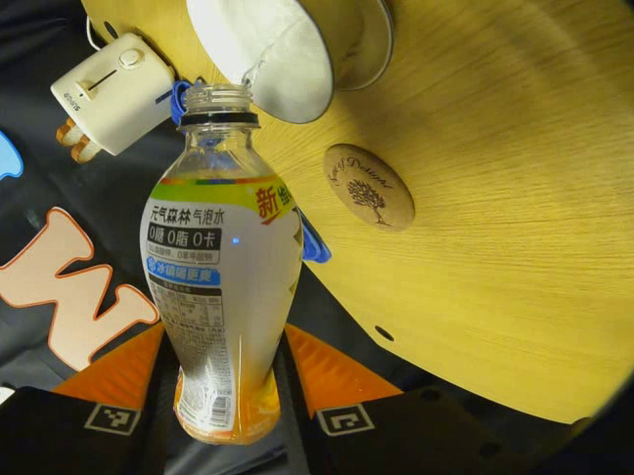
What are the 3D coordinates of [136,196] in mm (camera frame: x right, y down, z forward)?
(-401, -98, 609)

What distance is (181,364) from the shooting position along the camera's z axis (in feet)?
0.351

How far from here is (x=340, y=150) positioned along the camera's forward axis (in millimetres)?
227

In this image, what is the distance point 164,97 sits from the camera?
1.192 ft

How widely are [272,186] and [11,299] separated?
2.820 ft

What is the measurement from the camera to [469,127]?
0.132m

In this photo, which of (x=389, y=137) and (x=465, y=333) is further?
(x=465, y=333)

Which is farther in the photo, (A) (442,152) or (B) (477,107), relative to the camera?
(A) (442,152)

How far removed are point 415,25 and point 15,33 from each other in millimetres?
1024

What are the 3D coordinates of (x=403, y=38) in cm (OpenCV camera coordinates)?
(4.7, -9.6, 11.0)

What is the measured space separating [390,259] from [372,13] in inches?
10.97

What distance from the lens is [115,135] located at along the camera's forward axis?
366mm

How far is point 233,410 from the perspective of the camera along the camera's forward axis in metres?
0.115

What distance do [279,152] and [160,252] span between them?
26.5cm

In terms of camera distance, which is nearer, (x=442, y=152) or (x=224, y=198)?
(x=224, y=198)

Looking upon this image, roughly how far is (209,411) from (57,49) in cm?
91.7

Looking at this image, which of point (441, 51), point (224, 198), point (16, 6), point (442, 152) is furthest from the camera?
point (16, 6)

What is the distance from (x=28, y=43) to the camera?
15.56 inches

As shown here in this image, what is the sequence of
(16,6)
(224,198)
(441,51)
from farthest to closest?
(16,6), (441,51), (224,198)

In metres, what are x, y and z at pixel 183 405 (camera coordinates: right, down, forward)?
(-0.055, 0.093, 0.119)

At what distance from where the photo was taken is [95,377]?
0.238ft

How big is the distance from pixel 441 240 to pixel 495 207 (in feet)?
0.244

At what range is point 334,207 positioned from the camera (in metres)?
0.340
